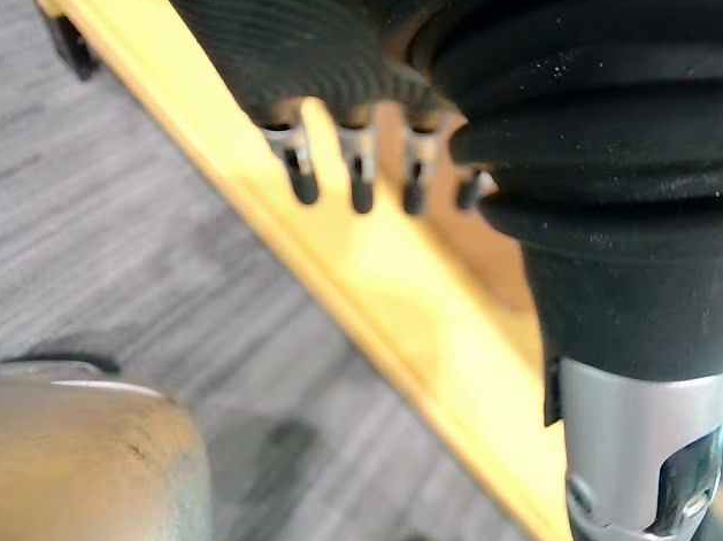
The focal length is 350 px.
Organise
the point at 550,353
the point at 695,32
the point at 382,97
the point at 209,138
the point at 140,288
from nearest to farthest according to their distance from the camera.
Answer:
the point at 695,32, the point at 550,353, the point at 382,97, the point at 209,138, the point at 140,288

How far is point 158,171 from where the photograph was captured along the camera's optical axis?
48.4cm

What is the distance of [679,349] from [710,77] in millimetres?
48

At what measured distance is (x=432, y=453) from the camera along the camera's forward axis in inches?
22.21

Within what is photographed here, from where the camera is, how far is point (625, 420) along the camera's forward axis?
72 mm

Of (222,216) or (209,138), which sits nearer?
(209,138)

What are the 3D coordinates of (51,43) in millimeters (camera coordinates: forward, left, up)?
(455, 398, 292)

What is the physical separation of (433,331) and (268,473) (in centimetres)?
29.4

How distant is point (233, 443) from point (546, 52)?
20.07 inches

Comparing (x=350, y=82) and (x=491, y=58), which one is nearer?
(x=491, y=58)

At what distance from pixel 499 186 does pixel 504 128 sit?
0.014 metres

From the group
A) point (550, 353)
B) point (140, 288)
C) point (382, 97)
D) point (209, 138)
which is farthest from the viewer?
point (140, 288)

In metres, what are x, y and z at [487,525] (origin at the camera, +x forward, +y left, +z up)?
(0.578, -0.219, -0.441)

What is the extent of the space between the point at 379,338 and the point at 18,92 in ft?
1.752

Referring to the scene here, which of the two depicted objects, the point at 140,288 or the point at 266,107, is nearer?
the point at 266,107

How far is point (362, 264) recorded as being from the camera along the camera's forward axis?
1.246 feet

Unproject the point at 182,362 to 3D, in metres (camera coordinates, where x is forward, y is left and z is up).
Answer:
(0.448, 0.229, -0.118)

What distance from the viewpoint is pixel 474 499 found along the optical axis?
0.579 m

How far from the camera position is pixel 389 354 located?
372 mm

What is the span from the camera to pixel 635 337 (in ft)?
0.212

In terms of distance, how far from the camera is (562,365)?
0.078m

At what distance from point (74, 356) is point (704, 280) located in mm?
534

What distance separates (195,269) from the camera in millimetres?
478
